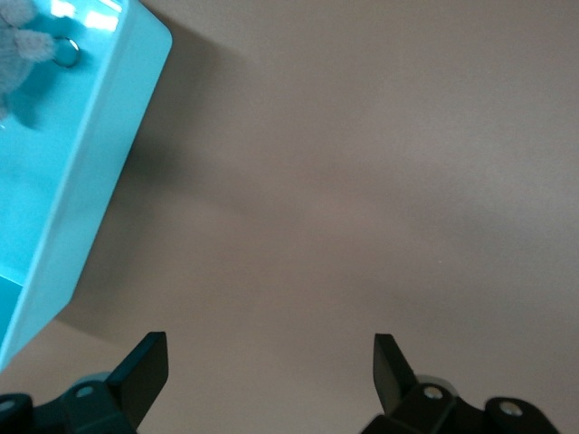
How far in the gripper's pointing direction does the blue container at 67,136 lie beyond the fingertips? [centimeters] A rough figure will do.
17 centimeters.

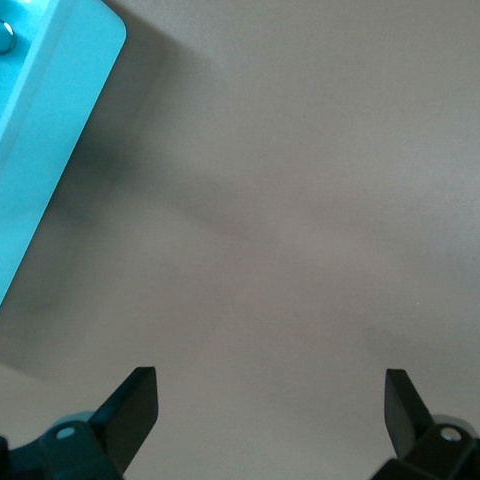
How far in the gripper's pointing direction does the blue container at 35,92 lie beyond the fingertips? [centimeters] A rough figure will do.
6 centimeters.

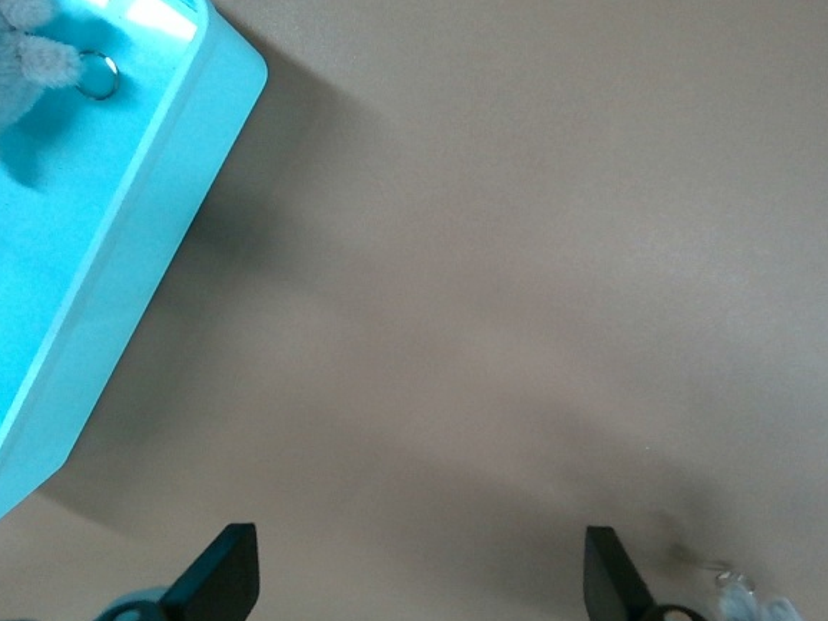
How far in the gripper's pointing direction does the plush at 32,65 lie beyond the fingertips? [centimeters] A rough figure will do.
12 centimeters.

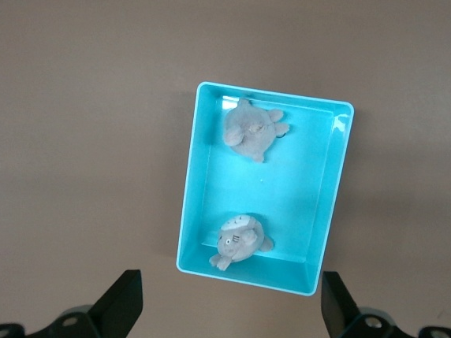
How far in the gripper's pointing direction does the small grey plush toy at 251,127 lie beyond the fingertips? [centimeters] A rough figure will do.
37 centimeters.

